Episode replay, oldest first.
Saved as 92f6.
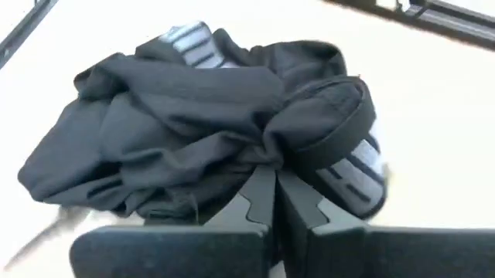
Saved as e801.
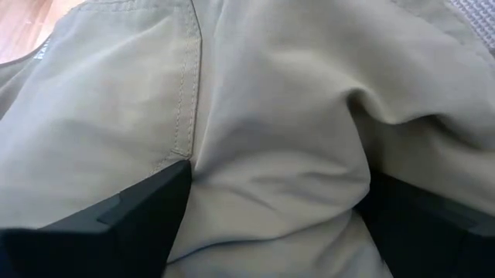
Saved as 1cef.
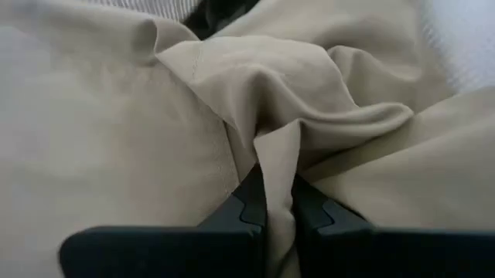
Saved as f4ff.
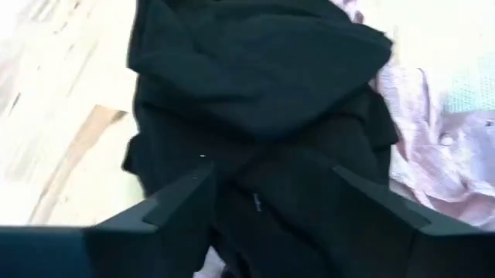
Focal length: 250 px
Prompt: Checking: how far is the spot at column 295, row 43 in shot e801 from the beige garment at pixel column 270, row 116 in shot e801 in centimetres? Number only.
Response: 2.7

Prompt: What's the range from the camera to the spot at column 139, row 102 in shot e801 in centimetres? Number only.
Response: 11.3

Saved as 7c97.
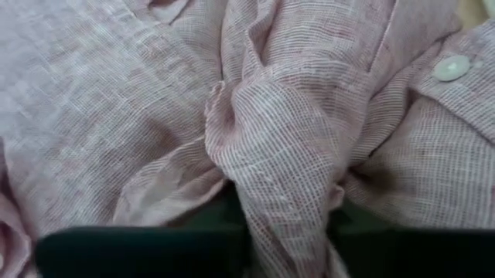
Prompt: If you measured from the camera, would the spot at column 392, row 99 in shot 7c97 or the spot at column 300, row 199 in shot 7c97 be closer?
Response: spot at column 300, row 199 in shot 7c97

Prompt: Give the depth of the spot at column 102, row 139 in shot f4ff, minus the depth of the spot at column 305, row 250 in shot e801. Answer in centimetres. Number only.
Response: 11.6

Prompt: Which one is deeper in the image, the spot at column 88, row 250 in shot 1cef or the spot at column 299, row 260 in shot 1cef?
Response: spot at column 299, row 260 in shot 1cef

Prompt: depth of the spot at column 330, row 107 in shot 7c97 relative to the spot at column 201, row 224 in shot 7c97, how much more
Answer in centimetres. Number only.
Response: 2.6

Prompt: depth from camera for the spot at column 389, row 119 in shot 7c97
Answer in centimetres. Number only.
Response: 10.5

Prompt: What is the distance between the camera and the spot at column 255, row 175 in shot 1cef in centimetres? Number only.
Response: 9.0

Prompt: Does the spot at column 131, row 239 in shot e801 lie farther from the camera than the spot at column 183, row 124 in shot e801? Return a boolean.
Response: False

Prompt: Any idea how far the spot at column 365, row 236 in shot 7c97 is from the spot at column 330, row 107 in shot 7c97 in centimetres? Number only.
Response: 4.7

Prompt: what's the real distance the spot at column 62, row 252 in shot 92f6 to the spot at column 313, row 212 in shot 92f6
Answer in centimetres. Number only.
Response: 20.0

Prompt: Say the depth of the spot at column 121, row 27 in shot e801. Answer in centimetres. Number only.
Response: 14.2

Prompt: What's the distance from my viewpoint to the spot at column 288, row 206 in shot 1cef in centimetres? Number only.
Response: 7.2

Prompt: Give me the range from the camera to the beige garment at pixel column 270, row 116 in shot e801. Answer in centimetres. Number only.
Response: 8.3

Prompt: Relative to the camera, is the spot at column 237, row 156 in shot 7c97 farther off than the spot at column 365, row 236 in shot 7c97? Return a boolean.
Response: True

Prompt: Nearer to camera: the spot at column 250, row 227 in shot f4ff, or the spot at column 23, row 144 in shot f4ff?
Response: spot at column 250, row 227 in shot f4ff

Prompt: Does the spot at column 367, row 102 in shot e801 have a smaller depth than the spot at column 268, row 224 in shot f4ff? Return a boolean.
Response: True

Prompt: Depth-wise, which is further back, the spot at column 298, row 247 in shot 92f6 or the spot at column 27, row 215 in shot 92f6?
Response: spot at column 27, row 215 in shot 92f6

